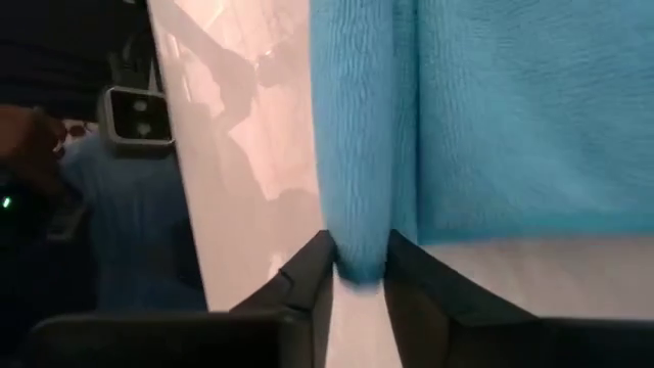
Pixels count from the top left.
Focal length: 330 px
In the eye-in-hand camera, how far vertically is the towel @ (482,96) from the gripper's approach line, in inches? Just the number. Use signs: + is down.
-1.8
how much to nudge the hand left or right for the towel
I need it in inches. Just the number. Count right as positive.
+1.6
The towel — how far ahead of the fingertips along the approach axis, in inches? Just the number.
0.8
